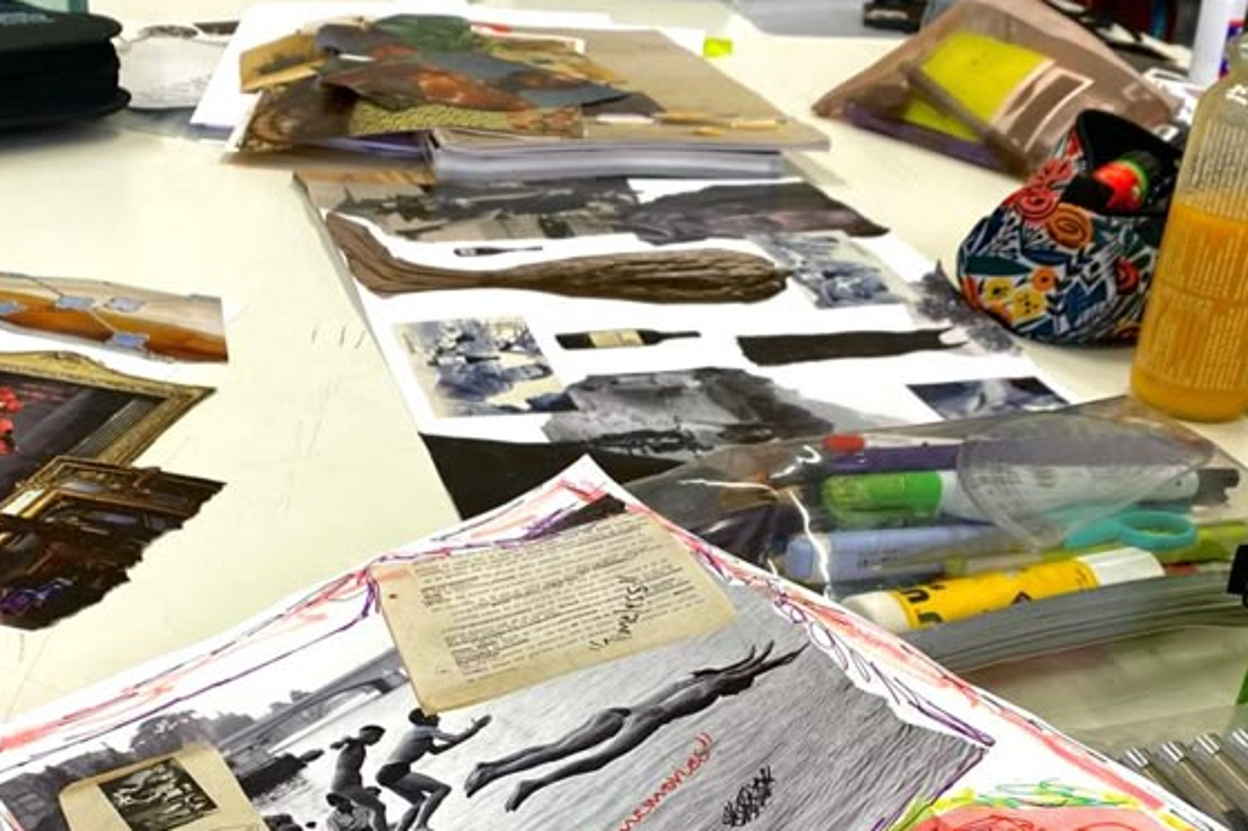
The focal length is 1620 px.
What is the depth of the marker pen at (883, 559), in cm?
60.6
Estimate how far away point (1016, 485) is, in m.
0.638
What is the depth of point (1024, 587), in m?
0.582
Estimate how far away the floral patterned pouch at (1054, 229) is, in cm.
83.3
